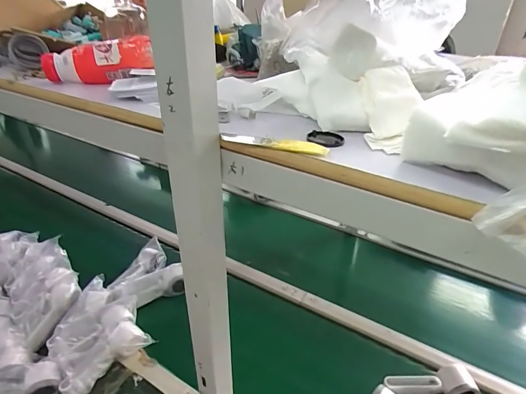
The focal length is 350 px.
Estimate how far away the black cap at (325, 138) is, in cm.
36.0
